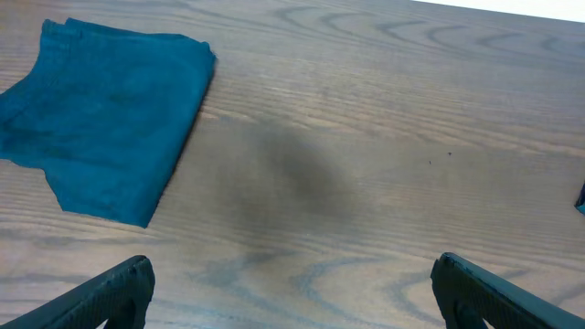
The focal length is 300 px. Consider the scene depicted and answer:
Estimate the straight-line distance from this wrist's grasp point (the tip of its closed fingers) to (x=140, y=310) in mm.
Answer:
47

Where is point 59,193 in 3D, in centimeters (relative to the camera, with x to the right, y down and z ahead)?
(-28.0, 3.4, 35.0)

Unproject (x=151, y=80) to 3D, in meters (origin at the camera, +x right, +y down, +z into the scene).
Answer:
(-0.203, -0.119, 0.418)

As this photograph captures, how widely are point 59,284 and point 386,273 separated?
0.371m

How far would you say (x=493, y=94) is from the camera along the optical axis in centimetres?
50.9

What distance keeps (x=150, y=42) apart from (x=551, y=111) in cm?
66.3

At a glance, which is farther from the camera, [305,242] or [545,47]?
[545,47]

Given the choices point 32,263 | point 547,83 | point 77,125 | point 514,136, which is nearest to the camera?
point 32,263

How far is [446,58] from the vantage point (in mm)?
538

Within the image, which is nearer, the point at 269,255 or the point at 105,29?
the point at 269,255

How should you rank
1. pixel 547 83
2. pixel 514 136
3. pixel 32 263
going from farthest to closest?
pixel 547 83 > pixel 514 136 > pixel 32 263

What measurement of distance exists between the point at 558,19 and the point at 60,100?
92.4cm

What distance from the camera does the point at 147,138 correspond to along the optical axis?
37.5cm

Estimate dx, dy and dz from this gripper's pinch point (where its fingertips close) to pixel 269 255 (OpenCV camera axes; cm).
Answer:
(-3.0, 7.5, 26.2)

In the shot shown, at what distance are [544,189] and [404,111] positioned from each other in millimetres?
231

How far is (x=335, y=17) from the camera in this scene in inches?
22.14

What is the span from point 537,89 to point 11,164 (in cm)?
82.1

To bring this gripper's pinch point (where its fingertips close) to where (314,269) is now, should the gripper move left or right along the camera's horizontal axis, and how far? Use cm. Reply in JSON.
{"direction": "right", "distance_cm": 2.5}

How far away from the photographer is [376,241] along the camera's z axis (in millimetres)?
375

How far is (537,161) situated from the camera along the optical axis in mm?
454

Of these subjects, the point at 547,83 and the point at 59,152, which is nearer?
the point at 59,152

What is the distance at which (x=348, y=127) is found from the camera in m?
0.451

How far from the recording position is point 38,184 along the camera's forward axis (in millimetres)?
371

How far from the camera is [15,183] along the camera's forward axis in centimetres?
36.9

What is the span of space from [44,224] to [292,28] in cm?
47.4

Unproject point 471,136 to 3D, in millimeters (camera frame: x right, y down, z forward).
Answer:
(277, -44, 463)

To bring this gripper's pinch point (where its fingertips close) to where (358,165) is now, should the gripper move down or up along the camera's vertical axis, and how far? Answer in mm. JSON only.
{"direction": "up", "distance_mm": 32}
